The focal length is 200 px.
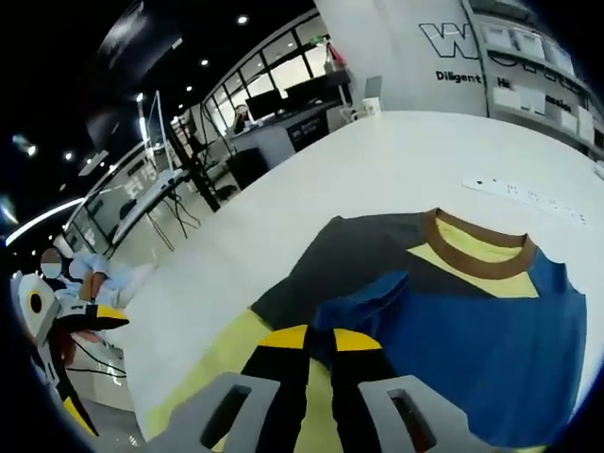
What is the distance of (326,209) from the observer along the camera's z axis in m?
0.29

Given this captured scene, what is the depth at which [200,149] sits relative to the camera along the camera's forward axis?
235.2 cm

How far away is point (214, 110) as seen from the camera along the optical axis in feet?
15.03

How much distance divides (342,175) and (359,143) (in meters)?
0.17

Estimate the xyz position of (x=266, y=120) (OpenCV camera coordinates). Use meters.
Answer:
(-0.600, -1.467, 2.186)

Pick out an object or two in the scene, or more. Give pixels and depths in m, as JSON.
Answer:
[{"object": "brown collar", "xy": [477, 255], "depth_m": 0.143}]

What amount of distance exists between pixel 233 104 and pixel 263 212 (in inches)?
225.51

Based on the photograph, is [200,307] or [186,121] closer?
[200,307]

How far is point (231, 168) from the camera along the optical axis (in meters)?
2.37

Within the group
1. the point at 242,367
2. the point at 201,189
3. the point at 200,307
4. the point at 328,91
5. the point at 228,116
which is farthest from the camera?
the point at 228,116

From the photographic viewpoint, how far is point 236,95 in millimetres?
4018

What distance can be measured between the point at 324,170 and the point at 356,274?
0.906 ft

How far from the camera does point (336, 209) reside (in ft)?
0.91

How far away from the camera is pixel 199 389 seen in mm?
131

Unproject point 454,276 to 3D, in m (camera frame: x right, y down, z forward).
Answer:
(0.123, 0.036, 0.141)

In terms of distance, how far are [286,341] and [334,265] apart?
113mm

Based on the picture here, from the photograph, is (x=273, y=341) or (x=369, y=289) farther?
(x=369, y=289)

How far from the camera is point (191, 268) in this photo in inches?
11.60
